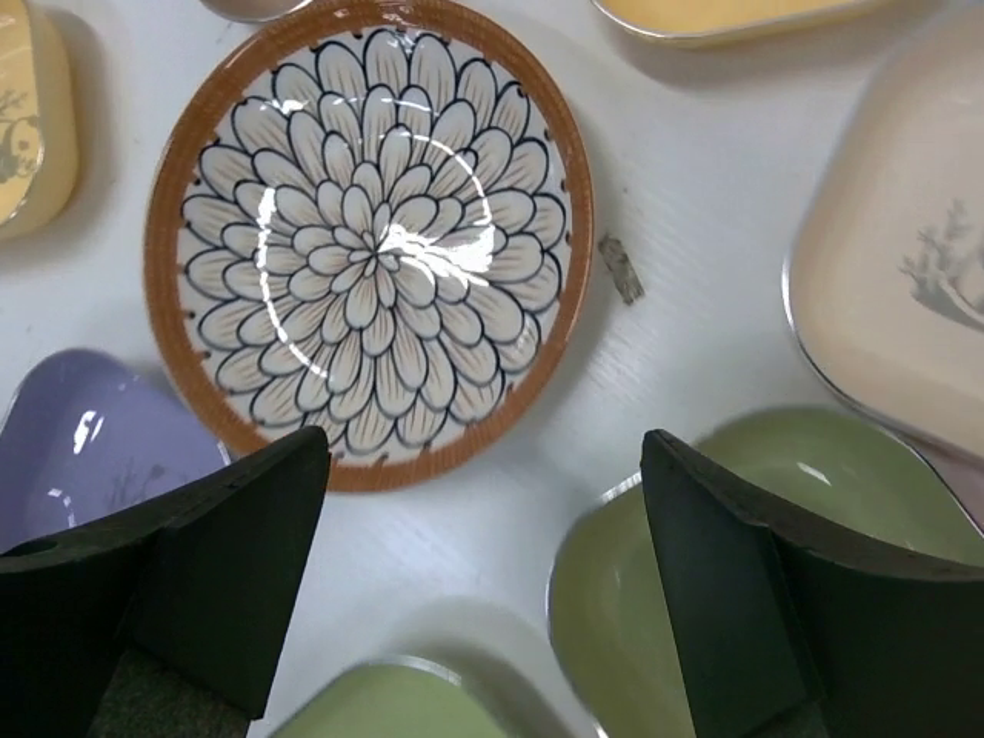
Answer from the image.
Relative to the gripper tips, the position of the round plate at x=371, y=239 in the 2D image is higher.
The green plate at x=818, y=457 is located 144 mm from the end effector's fingertips.
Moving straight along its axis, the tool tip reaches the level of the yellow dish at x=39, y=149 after 188 mm.
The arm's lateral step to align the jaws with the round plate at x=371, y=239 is 57 mm left.
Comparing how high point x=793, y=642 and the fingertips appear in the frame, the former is lower.
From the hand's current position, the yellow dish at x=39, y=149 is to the left.
